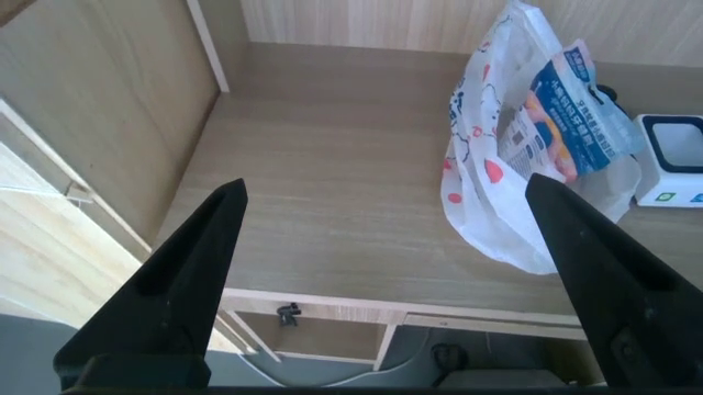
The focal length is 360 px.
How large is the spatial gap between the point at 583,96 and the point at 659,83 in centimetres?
39.0

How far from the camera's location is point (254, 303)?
1.566ft

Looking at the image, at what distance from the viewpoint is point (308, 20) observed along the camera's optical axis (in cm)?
60.8

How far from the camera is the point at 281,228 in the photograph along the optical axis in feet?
1.446

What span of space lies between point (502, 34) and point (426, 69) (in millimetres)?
185

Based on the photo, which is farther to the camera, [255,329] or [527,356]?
[527,356]

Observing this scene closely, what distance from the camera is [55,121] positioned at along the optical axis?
311 mm

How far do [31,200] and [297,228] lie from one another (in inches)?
10.28

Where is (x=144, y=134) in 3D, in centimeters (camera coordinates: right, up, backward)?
(-23.4, 8.4, -42.6)

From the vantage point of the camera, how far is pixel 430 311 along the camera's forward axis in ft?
1.311

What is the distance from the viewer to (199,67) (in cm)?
51.7

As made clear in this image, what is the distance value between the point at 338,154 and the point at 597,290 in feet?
1.414

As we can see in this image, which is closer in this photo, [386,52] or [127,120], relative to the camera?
[127,120]

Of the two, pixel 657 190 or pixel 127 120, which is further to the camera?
pixel 657 190

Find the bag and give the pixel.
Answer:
[516,165]

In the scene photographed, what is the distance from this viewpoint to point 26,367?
1017 mm

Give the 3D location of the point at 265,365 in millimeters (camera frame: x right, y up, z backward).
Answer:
(-218, -431, -995)

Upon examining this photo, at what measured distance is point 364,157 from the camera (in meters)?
0.504
